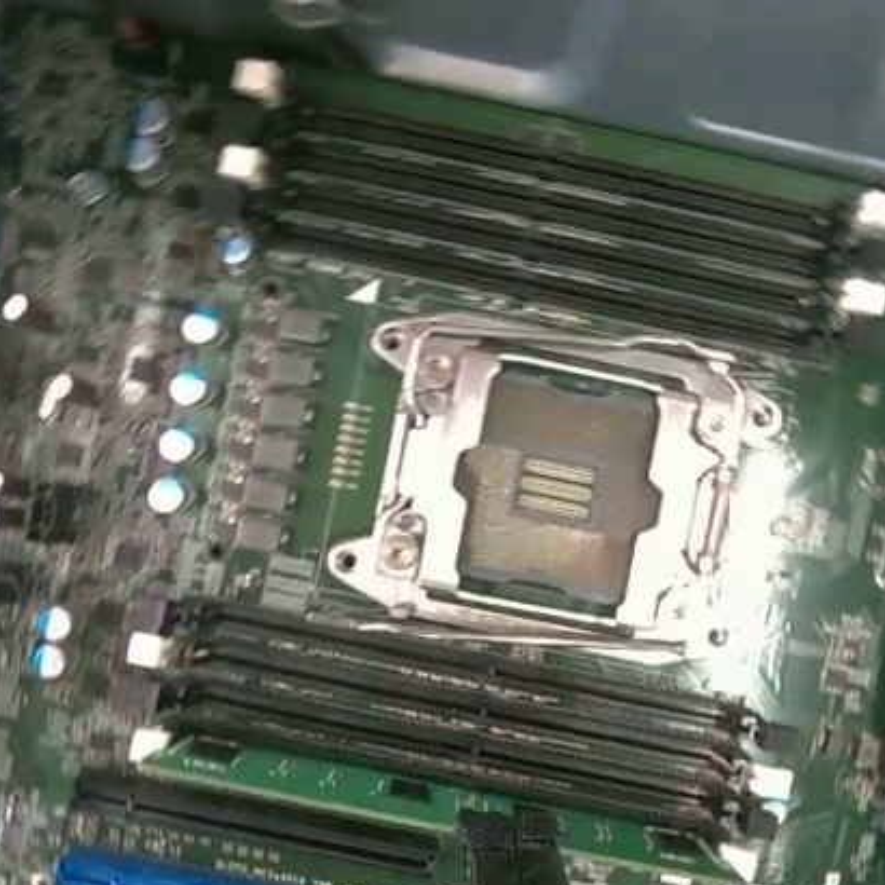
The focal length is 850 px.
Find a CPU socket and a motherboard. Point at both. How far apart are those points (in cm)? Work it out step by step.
CPU socket: pixel (564, 465), depth ~ 21.0 cm
Motherboard: pixel (430, 454), depth ~ 20.4 cm
Gap in the image plane ~ 3.3 cm
Depth gap = 21.0 - 20.4 = 0.6 cm
Distance = sqrt(gap in the image plane**2 + depth gap**2) = sqrt(3.3**2 + 0.6**2) = 3.4 cm
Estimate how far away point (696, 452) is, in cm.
20.8
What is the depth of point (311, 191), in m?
0.207
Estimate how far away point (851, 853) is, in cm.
21.5
